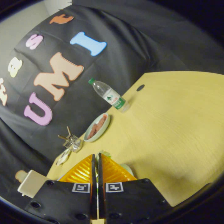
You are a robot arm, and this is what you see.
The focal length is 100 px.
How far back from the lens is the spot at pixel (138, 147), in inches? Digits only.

9.6

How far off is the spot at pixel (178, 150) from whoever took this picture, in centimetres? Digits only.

15.0

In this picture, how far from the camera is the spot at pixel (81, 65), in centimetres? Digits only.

69.6

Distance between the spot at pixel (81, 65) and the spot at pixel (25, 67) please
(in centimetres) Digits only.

59.8

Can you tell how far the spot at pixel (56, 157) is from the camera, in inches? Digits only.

35.6

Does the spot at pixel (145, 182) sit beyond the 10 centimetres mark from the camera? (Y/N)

N

